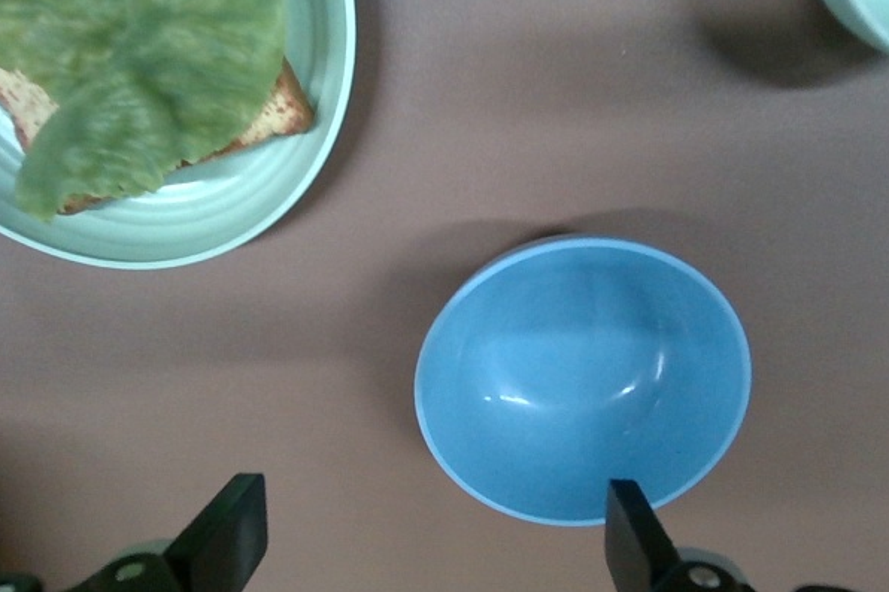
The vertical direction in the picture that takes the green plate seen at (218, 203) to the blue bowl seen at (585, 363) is down.
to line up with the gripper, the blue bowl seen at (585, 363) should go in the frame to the left.
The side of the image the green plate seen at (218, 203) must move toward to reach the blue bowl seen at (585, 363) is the right.
